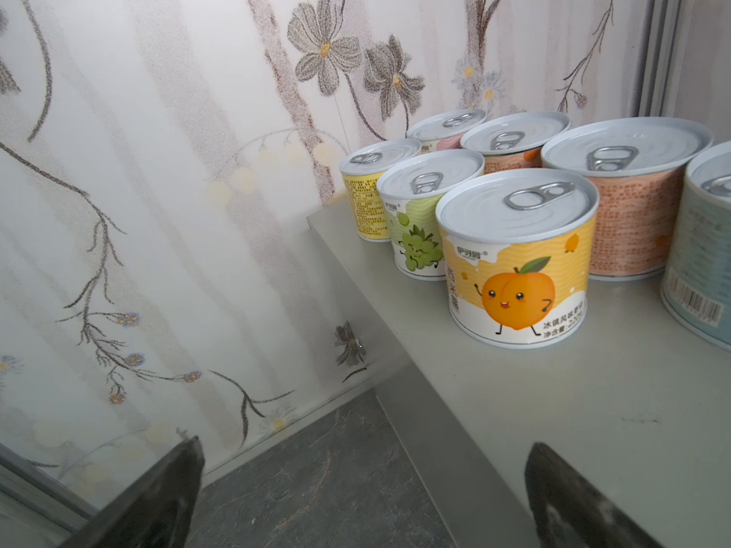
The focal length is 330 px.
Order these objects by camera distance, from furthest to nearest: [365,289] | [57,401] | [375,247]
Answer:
[57,401] > [375,247] > [365,289]

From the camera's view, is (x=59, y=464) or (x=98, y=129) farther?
(x=59, y=464)

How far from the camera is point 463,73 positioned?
503mm

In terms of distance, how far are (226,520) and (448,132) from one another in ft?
1.929

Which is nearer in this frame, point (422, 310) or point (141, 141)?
point (422, 310)

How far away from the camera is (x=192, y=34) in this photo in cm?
35.8

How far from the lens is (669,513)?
0.110m

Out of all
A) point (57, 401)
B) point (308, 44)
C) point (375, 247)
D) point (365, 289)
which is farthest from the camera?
point (57, 401)

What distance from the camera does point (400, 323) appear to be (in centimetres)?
21.1

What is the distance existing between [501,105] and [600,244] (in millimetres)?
458

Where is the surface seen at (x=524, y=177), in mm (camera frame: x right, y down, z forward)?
(91, -52, 188)

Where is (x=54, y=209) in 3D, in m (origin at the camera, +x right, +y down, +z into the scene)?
(-0.356, -0.069, 0.368)

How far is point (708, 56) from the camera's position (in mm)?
557

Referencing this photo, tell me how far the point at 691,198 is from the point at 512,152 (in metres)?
0.101

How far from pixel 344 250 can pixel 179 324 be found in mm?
321

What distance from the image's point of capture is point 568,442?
133 mm

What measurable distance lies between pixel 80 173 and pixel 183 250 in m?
0.133

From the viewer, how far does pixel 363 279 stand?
26.1cm

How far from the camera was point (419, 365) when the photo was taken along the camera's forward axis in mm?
182

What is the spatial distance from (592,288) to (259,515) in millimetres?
533

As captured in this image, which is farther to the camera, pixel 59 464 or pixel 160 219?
pixel 59 464

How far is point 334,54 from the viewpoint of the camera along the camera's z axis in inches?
16.64

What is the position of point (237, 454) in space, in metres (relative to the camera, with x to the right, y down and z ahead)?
(-0.238, 0.312, 0.610)
